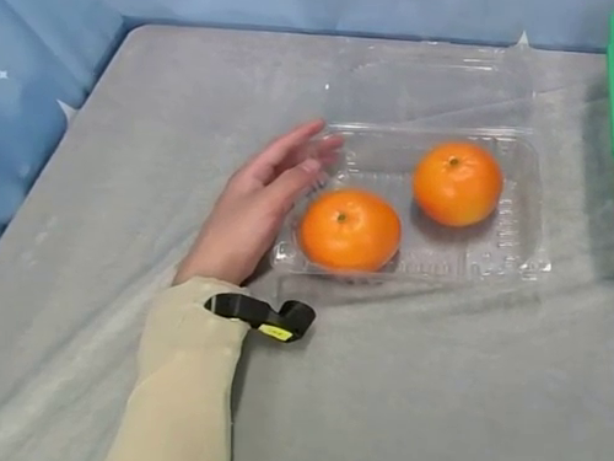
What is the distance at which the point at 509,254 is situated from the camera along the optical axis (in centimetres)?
47.3

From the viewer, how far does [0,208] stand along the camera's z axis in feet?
1.950

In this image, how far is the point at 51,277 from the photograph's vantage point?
54.9 centimetres

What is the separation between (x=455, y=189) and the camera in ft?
1.469

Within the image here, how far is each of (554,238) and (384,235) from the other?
0.150 meters

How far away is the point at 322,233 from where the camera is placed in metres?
0.446

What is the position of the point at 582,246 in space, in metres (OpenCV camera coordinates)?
(0.233, 0.018, 0.463)

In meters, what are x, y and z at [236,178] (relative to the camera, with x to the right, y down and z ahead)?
(-0.053, -0.047, 0.489)

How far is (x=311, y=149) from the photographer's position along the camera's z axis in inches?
20.11

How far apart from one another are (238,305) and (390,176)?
190mm

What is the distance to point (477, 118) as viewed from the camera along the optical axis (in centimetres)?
54.0

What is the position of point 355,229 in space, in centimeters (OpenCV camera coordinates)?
(3.6, -0.1, 44.2)

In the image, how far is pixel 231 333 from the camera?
0.428 meters

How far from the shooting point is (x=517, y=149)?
49.9 centimetres
